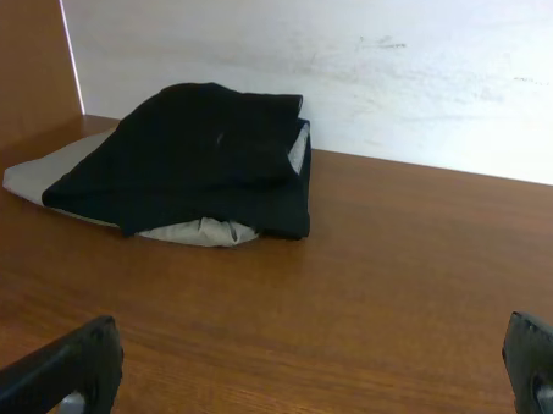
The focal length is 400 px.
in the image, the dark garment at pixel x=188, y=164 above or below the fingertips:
above
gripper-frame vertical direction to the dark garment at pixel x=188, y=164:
down
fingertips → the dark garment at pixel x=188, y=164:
15.4 in
